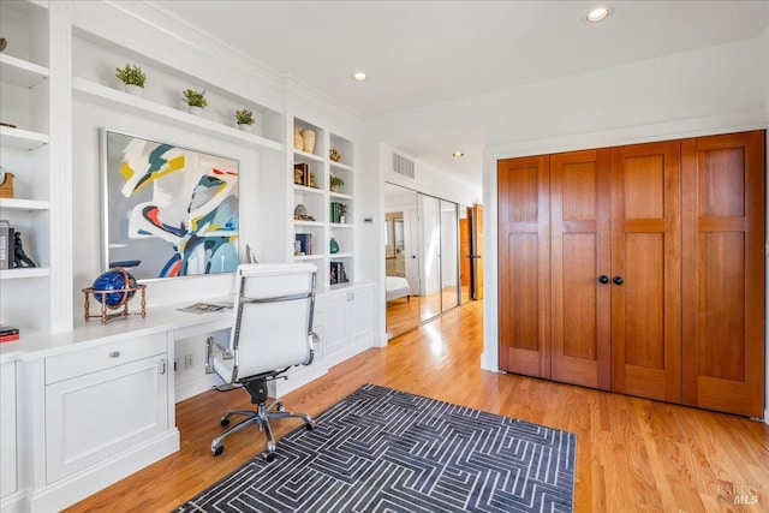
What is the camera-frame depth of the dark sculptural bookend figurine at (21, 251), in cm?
195.0
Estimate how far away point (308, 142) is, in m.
3.785
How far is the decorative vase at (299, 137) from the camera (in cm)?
372.1
